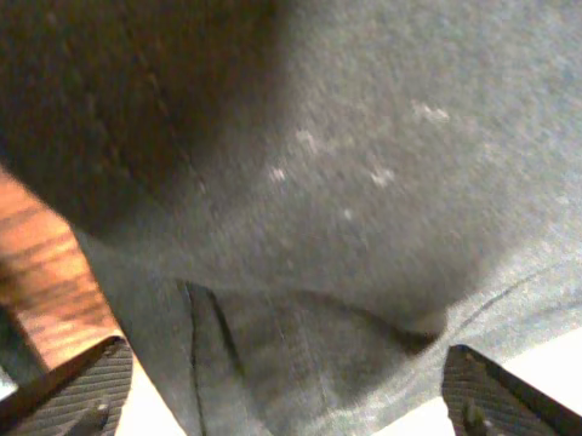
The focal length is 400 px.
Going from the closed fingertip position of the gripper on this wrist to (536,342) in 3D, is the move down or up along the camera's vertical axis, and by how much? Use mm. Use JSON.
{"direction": "down", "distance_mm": 27}

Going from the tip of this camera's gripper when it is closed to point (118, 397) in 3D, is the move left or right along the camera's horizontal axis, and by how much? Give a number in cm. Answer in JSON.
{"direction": "left", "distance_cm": 3.8}

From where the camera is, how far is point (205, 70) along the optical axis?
7.3 cm

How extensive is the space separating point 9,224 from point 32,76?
0.100 feet

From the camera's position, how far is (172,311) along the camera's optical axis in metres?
0.102

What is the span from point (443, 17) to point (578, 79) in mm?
54

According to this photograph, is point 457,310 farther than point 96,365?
Yes

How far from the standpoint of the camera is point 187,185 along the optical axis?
0.272ft

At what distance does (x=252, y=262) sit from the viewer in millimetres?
100

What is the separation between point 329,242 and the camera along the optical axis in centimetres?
10.5

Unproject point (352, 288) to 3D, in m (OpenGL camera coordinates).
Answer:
(0.018, -0.021, -0.119)

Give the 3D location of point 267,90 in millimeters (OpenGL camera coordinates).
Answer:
(-5, 26, -79)

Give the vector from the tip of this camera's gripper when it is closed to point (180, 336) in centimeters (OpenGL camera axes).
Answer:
(-2.9, 0.2, -1.2)

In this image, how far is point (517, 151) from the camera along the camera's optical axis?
0.115m

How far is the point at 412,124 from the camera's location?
97 mm

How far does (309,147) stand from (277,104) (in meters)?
0.013

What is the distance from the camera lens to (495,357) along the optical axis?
0.598 feet

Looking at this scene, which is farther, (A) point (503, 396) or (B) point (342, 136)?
(B) point (342, 136)

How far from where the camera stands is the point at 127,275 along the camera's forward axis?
0.301 ft

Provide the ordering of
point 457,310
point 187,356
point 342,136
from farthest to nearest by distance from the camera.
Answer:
point 457,310, point 187,356, point 342,136

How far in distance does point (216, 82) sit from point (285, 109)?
1.6cm

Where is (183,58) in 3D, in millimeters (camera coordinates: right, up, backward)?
(-19, 29, -70)

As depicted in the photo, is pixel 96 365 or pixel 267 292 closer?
pixel 96 365

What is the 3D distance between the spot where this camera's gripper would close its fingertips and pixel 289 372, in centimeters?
4.0

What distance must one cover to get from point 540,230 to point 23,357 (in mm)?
159

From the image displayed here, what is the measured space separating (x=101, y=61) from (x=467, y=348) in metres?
0.093

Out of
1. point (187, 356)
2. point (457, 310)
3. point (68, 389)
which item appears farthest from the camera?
point (457, 310)
